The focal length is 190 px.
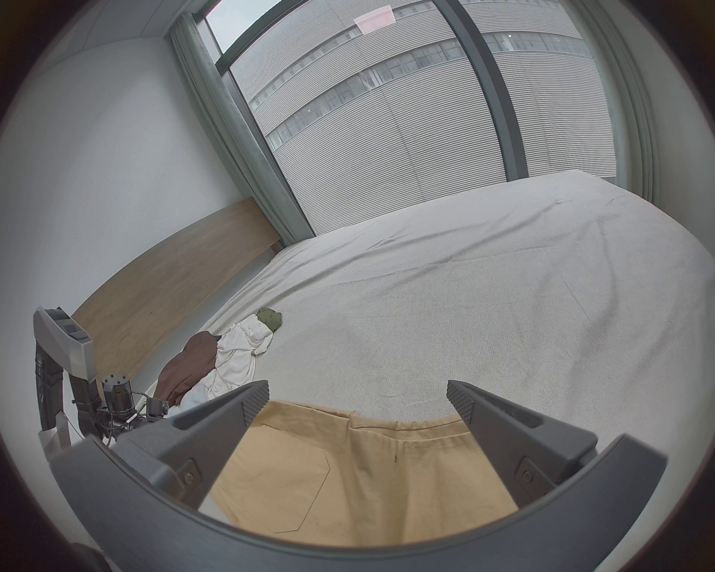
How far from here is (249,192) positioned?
1196 millimetres

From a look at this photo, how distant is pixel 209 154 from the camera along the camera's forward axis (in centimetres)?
99.9

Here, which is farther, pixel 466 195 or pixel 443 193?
pixel 443 193

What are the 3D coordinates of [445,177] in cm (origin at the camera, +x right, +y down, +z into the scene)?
(50.6, -62.2, 94.9)

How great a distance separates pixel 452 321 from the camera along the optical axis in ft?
0.949

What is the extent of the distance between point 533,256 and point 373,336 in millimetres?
365

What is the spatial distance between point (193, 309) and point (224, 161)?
3.514 feet

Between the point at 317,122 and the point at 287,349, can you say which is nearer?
the point at 287,349

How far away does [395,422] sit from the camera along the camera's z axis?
0.191m

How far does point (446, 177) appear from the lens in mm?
948

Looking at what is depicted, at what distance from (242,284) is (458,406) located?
4.358 feet

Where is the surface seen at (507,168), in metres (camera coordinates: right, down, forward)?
(0.830, -0.650, 0.784)

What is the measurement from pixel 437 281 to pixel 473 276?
0.076m

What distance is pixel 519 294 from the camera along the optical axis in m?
0.260

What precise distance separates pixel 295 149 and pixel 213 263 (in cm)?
89.5

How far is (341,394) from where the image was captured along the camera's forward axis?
27.1 cm

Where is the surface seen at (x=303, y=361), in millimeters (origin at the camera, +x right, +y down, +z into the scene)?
(-108, 151, 365)

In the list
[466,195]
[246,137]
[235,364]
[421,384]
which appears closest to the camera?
[421,384]

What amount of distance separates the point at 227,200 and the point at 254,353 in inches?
48.32

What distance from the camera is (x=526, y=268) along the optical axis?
0.952 ft

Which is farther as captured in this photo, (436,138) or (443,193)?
(443,193)

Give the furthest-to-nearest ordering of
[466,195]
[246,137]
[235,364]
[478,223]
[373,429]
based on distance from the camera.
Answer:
[246,137], [466,195], [478,223], [235,364], [373,429]

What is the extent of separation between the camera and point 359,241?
812mm
